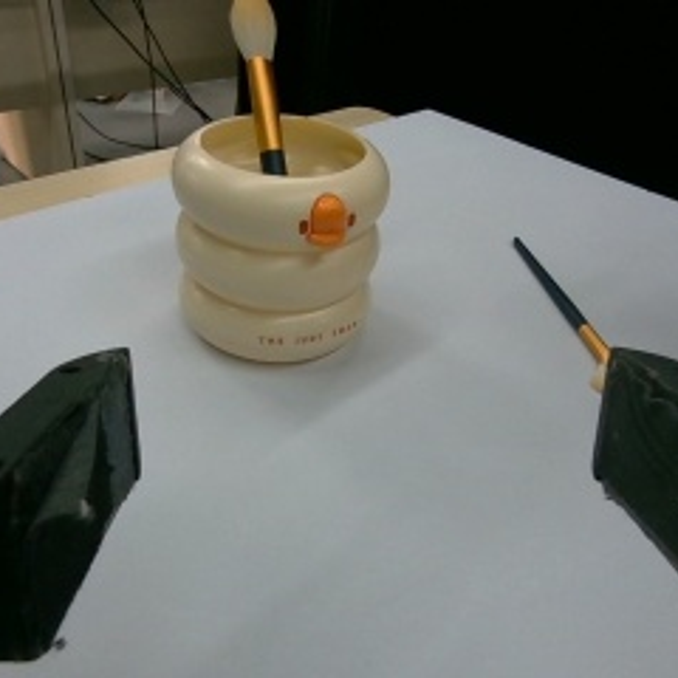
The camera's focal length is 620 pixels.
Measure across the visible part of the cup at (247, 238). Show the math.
Real size ≈ 9.6 cm
Opposite edges: (176, 238), (377, 238)
Size in pixels = 377 - 176 = 201 px
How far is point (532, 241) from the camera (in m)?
0.45
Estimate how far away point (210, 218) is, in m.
0.27
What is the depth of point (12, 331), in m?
0.32
